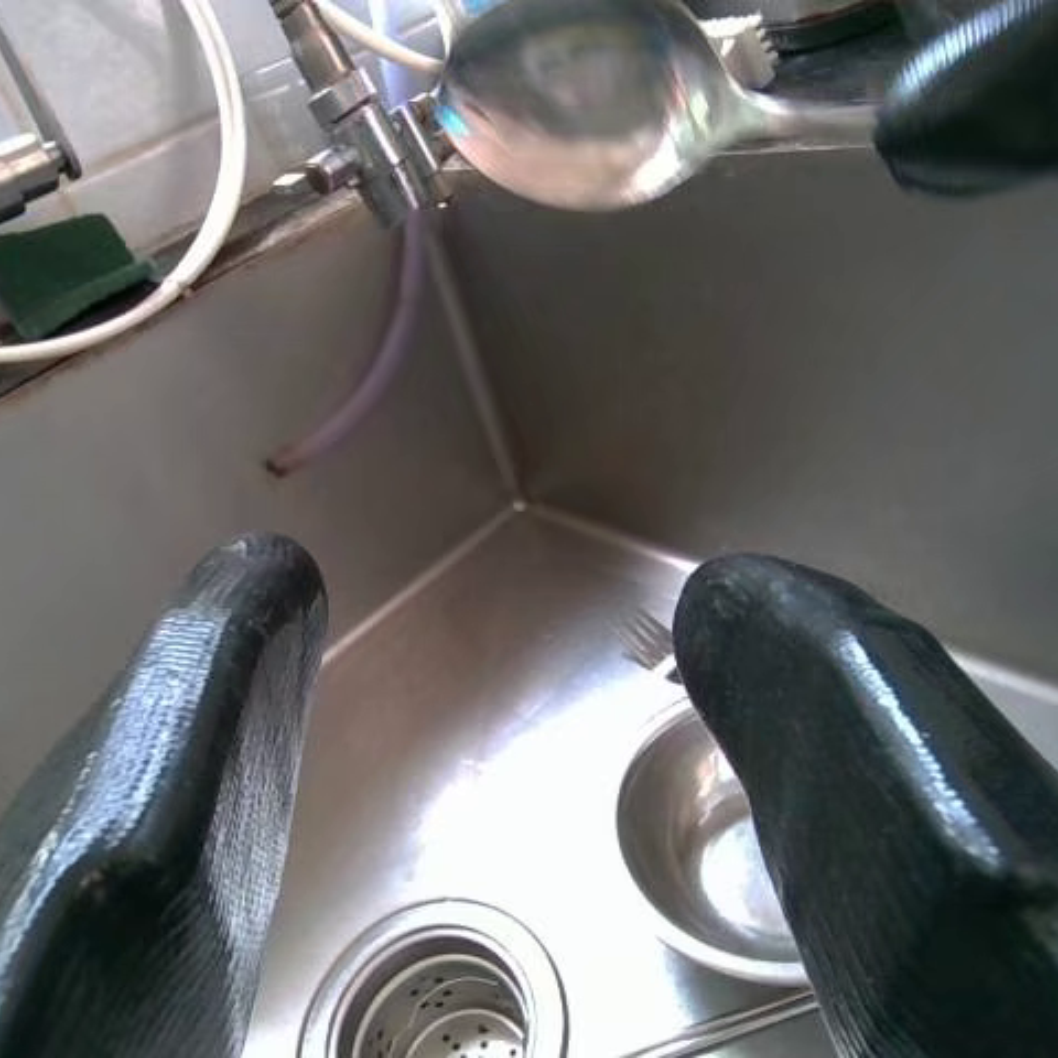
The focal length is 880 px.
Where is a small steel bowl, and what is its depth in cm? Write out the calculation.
Location: (710, 829)
Edges: (652, 734), (733, 974)
Size in the image = √((733 − 652)² + (974 − 734)²) = 253 px
Real size ≈ 9.5 cm
Distance = focal length × real size / size in the image = 880 × 9.5 / 253 = 33.0 cm
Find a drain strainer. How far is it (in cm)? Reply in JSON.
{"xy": [437, 1001], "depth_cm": 35.8}
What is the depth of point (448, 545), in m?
0.556
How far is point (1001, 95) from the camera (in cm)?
13.2
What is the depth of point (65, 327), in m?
0.378
